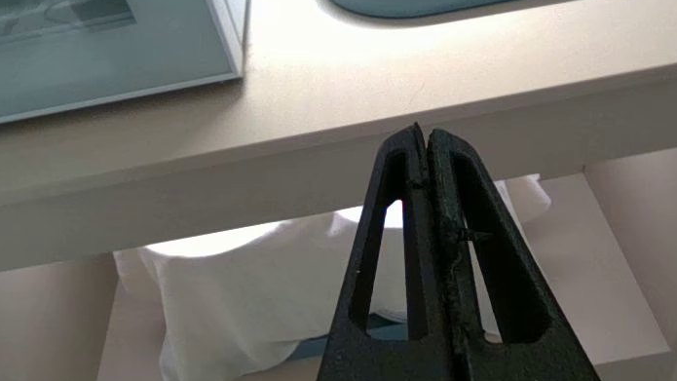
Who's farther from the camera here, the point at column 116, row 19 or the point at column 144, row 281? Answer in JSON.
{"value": "point at column 144, row 281"}
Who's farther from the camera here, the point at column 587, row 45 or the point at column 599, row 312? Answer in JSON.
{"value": "point at column 599, row 312"}
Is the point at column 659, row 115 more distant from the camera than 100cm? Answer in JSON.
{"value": false}
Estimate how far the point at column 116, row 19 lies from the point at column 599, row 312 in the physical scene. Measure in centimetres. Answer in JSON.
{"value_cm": 72.4}
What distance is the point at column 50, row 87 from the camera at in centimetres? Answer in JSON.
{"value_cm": 53.0}
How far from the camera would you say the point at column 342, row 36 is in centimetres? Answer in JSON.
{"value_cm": 57.2}
